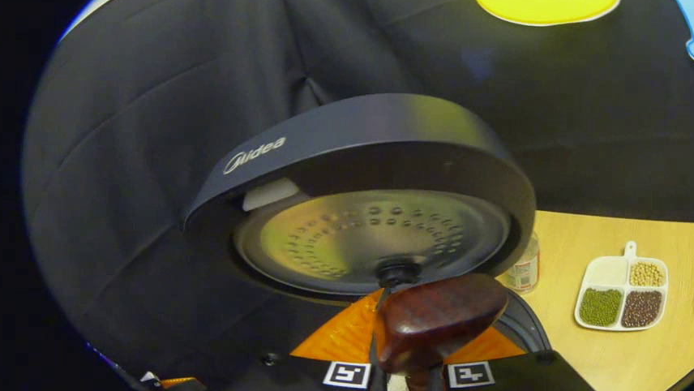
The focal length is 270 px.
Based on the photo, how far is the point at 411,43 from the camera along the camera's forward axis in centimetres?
47.9

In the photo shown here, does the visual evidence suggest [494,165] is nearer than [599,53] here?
Yes

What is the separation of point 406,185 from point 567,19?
1.458ft

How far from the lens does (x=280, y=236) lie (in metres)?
0.16

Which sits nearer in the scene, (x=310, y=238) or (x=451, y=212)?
(x=451, y=212)

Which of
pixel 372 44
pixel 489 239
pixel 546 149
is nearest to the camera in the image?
pixel 489 239

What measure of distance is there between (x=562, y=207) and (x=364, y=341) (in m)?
0.55

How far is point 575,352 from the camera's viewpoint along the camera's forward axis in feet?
0.59

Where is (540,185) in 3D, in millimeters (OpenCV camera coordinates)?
(401, -20, 434)

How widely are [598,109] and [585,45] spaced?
0.441 feet

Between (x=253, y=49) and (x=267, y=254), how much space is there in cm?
78.5

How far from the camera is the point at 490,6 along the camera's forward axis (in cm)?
28.3

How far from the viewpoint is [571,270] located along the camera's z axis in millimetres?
300

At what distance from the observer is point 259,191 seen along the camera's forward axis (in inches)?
4.06

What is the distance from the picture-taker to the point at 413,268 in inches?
8.12

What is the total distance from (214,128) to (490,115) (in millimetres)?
914

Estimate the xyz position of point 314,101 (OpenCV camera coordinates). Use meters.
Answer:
(-0.102, -0.298, 0.696)

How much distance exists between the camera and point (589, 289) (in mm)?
238

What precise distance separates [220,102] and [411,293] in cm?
99.9

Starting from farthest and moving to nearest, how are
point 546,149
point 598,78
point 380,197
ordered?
point 546,149 → point 598,78 → point 380,197

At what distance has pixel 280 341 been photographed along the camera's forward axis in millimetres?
934

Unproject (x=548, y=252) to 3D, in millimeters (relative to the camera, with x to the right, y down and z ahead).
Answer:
(364, 130, 365)

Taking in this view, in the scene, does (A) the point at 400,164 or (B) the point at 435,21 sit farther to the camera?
(B) the point at 435,21
